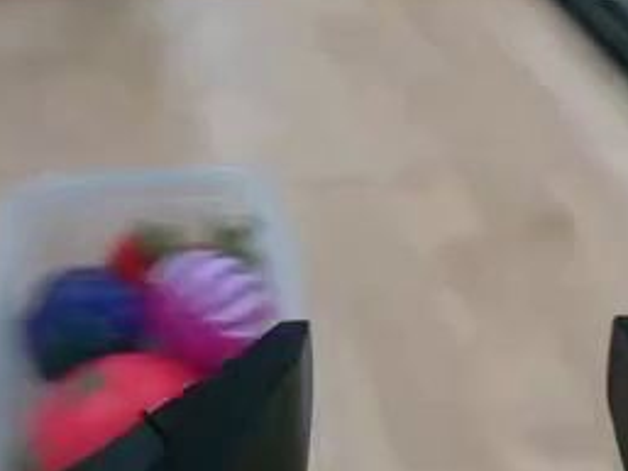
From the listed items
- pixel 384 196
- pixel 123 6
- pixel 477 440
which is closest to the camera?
pixel 477 440

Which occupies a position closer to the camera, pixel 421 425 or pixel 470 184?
pixel 421 425

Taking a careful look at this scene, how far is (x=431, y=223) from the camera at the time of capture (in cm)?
43.5

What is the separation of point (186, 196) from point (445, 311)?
137mm

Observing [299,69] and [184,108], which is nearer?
[184,108]

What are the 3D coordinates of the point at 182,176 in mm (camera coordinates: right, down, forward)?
(-61, -28, 378)

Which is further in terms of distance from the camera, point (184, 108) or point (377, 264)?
point (184, 108)

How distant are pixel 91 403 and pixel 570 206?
0.288m

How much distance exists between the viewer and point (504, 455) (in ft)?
1.072

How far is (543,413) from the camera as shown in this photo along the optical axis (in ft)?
1.123

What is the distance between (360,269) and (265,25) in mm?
269

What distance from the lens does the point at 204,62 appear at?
55.8 cm

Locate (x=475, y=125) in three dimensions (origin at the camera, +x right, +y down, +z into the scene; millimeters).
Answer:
(106, -72, 508)

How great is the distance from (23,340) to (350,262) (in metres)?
0.163

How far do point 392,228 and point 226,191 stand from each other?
0.100m

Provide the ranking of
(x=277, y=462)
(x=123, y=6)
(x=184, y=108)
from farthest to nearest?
(x=123, y=6) → (x=184, y=108) → (x=277, y=462)

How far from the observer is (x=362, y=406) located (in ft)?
1.129

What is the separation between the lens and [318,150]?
48.2cm

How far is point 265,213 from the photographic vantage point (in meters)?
0.354

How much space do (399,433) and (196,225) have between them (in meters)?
0.138

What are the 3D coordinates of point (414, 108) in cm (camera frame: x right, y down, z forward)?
(6.8, -8.4, 52.1)

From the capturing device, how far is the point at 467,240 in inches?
16.72

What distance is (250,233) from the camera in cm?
37.0
